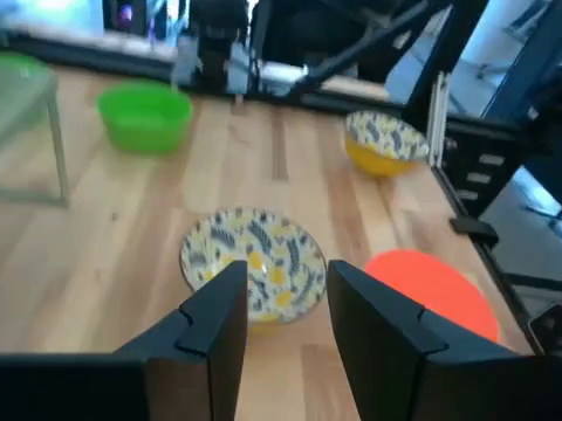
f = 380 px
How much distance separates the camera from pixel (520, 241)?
~205.7 cm
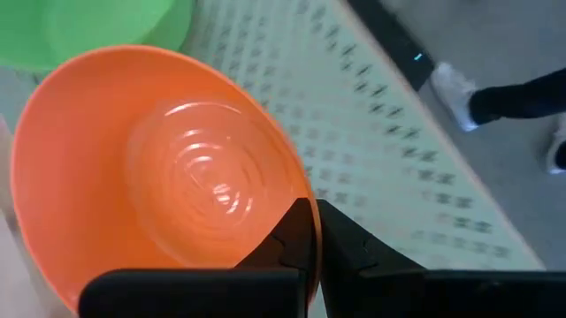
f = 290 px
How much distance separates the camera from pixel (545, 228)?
~103.6 cm
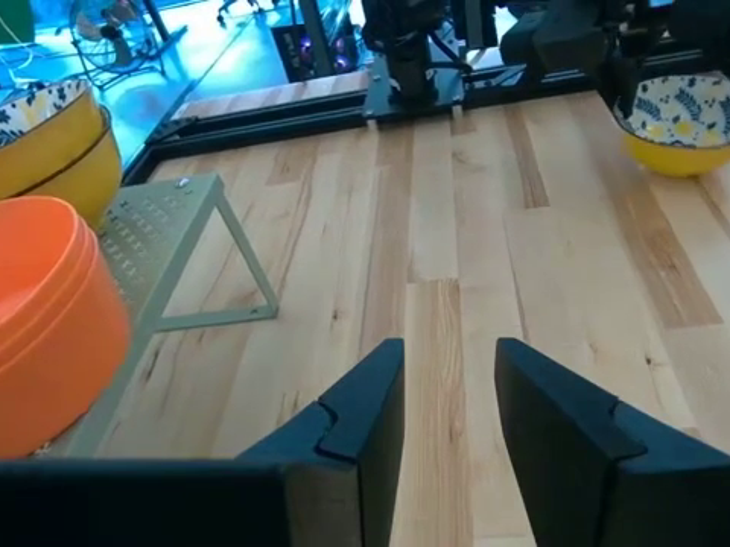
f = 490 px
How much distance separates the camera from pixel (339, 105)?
~67.8 cm
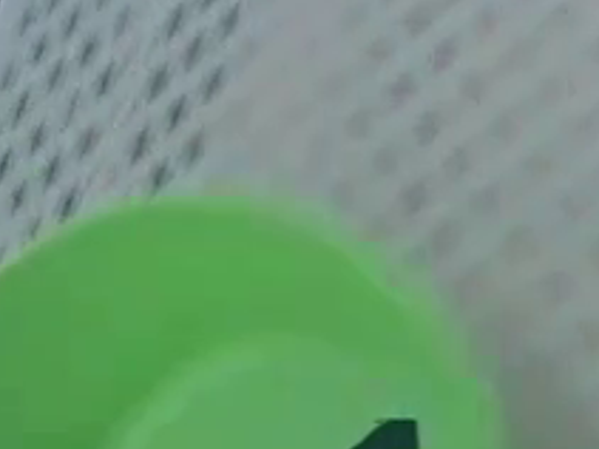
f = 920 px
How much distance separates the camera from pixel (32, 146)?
~24.7 cm
